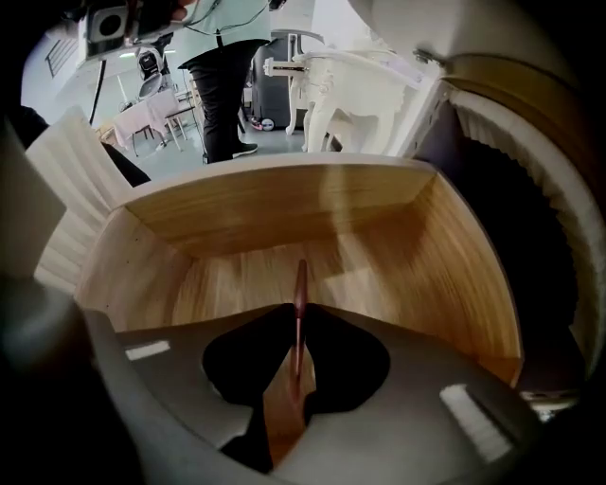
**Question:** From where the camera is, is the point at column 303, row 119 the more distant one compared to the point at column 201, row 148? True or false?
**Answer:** True

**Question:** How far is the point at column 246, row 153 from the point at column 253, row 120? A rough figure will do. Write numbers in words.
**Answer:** Two feet

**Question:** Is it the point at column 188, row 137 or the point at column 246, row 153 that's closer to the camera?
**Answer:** The point at column 246, row 153

